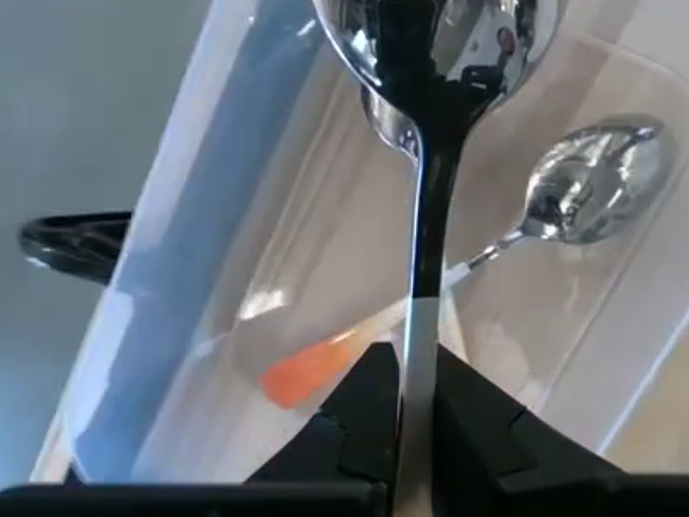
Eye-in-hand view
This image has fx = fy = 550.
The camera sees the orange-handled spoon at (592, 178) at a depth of 0.177 metres.
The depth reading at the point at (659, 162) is 0.180 metres.
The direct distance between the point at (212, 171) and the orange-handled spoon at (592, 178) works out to 0.131 metres.
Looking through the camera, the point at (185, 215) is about 0.202 metres away.
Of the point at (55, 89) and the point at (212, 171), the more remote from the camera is the point at (55, 89).
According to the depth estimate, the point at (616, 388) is 0.190 metres from the camera.
